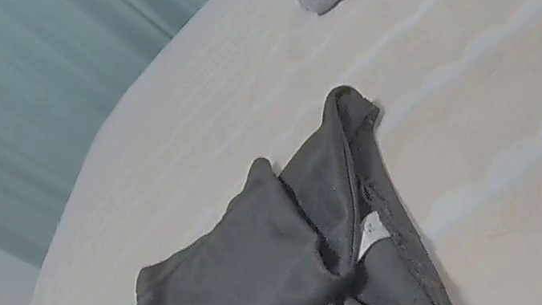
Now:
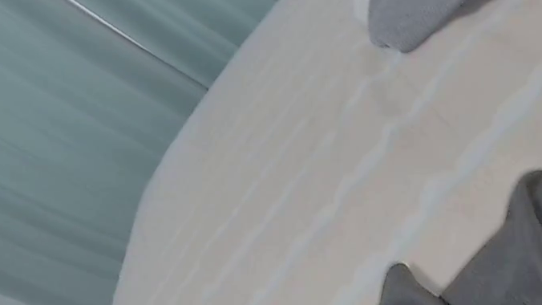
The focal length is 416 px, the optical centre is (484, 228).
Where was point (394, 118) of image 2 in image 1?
[295, 63]
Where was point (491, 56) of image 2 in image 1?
[368, 20]
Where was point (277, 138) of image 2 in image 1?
[216, 79]
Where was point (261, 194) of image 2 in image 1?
[194, 123]
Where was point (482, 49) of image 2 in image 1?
[365, 14]
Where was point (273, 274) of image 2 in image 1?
[189, 181]
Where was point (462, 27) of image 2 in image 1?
out of view
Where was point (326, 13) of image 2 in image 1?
out of view
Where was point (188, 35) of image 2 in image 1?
out of view
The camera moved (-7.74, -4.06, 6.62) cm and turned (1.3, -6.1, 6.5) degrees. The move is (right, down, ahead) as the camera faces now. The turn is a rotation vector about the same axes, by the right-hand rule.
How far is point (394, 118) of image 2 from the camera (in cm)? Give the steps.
Match in image 1: (295, 63)
Lens distortion: too large to triangulate
Depth by eye ~ 26.9 cm
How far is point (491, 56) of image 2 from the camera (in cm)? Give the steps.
Match in image 1: (368, 20)
Lens distortion: too large to triangulate
Depth by eye ~ 23.4 cm
